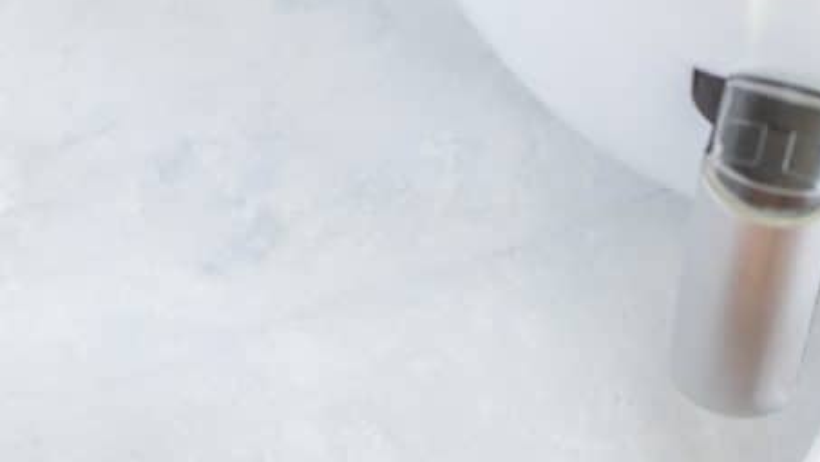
Give the depth of the air fryer handle @ (761, 238) relative to the camera.

Around 68.7 centimeters

